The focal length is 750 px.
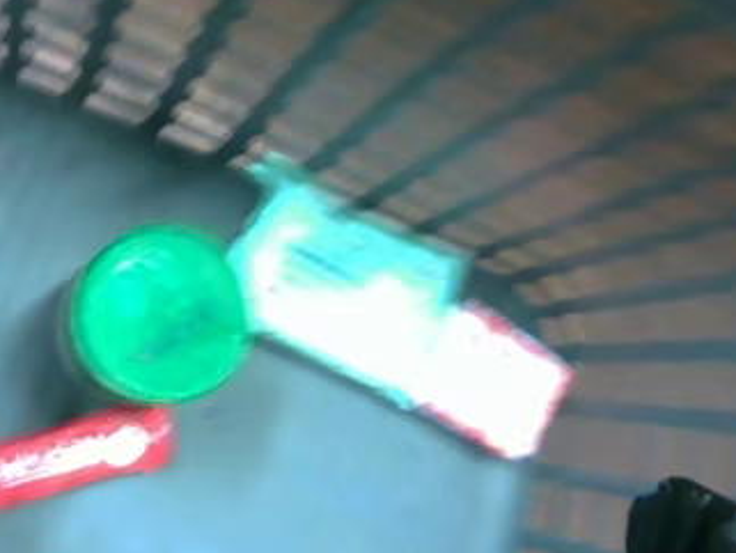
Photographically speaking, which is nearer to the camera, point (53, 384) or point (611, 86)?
point (611, 86)

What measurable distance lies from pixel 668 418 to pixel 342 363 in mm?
152

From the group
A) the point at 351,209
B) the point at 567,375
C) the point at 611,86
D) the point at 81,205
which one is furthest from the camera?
the point at 567,375

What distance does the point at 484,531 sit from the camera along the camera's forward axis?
1.337ft

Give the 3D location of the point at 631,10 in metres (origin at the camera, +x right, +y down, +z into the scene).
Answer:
(0.075, -0.077, 0.219)

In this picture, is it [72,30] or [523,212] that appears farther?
[523,212]

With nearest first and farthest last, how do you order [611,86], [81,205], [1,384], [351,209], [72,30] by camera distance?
[611,86], [72,30], [1,384], [81,205], [351,209]

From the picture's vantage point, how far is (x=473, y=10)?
0.23 m

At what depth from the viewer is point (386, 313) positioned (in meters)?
0.37

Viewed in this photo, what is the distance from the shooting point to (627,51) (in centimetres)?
23.6

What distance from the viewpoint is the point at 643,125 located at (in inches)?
10.61

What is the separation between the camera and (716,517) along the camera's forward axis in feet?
0.29

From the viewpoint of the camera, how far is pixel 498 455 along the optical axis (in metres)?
0.40

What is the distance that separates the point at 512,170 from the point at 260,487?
187 mm

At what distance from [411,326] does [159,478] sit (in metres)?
0.14

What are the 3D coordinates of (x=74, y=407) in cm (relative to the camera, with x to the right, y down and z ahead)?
(-13.1, 5.8, 32.2)

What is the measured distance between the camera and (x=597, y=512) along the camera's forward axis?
14.70 inches

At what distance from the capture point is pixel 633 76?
0.806ft

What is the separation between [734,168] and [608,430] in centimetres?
15.4

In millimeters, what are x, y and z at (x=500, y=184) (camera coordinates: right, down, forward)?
(56, -40, 324)

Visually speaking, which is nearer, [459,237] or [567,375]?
[459,237]

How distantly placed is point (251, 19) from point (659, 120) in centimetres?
14.5

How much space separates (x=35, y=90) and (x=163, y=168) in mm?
68
